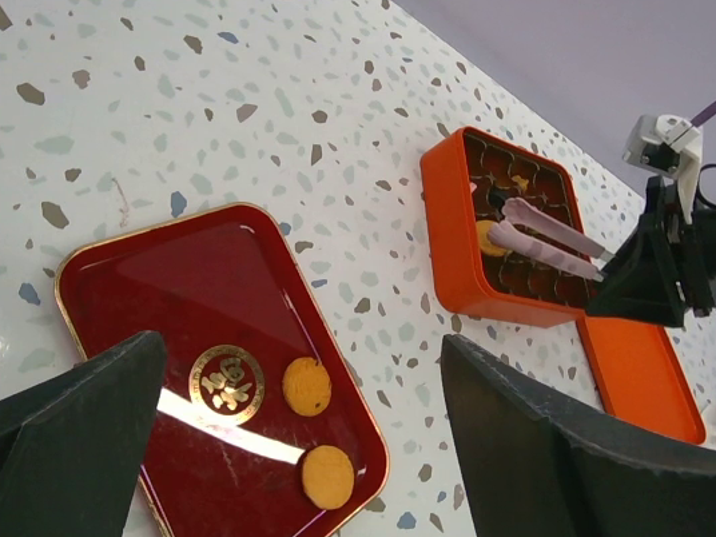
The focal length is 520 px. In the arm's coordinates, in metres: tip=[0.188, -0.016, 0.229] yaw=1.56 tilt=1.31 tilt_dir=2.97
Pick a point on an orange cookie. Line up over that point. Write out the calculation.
Orange cookie: pixel (326, 469)
Spot straight below the gripper: (131, 424)
Error right in the image: about 0.135 m
Error up in the image: about -0.025 m
Image right, in the arm's axes = (cos(yaw), sin(yaw)) = (cos(1.56), sin(1.56)) = (0.011, 1.000)
Image up, in the arm's axes = (-sin(yaw), cos(yaw)) = (-1.000, 0.011)
Move = error right * image right + error up * image up = 0.135 * (0.011, 1.000) + (-0.025) * (-1.000, 0.011) = (0.026, 0.135) m
Target = tip + move = (0.188, -0.016) + (0.026, 0.135) = (0.214, 0.119) m
Length of the move = sqrt(0.026^2 + 0.135^2) = 0.137 m
Lined up before moving (within 0.02 m)? 0.137 >= 0.02, so no
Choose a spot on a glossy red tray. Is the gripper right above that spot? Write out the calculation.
Glossy red tray: pixel (213, 281)
Spot straight below the gripper: (131, 424)
Error right in the image: about 0.043 m
Error up in the image: about 0.104 m
Image right, in the arm's axes = (cos(yaw), sin(yaw)) = (cos(1.56), sin(1.56)) = (0.011, 1.000)
Image up, in the arm's axes = (-sin(yaw), cos(yaw)) = (-1.000, 0.011)
Move = error right * image right + error up * image up = 0.043 * (0.011, 1.000) + 0.104 * (-1.000, 0.011) = (-0.104, 0.044) m
Target = tip + move = (0.188, -0.016) + (-0.104, 0.044) = (0.084, 0.028) m
Length of the move = sqrt((-0.104)^2 + 0.044^2) = 0.113 m
Lined up (within 0.02 m)? 0.113 >= 0.02, so no
